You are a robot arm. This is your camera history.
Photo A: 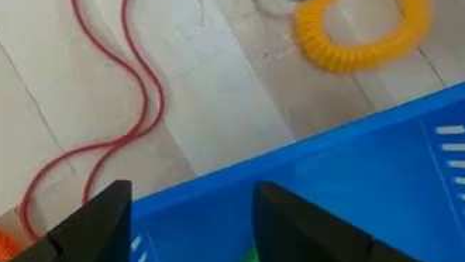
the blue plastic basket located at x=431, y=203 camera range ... 20.9 centimeters
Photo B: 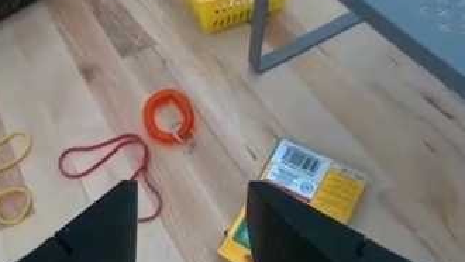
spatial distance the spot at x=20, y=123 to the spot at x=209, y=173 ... 18.3 centimeters
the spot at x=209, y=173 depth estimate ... 38.3 centimeters
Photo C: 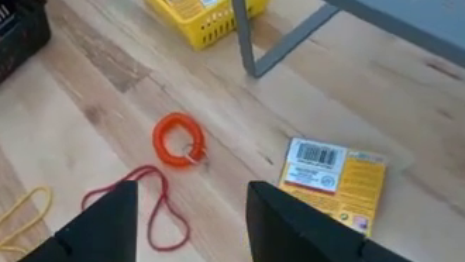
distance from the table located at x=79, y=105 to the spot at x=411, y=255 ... 32.1 centimeters
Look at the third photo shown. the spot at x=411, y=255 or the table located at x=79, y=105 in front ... the spot at x=411, y=255
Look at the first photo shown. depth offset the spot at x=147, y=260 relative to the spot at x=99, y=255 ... 11.6 centimeters
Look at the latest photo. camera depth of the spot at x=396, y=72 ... 42.6 centimeters
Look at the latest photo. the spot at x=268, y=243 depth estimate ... 9.3 centimeters
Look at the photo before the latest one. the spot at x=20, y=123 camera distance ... 40.1 centimeters
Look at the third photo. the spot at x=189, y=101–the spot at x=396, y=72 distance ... 18.3 centimeters
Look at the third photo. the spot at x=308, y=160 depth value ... 37.8 centimeters
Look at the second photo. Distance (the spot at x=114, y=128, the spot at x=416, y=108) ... 26.3 centimeters
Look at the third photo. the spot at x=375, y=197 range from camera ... 35.4 centimeters
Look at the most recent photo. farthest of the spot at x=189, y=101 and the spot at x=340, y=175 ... the spot at x=189, y=101
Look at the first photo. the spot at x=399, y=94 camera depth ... 20.8 centimeters
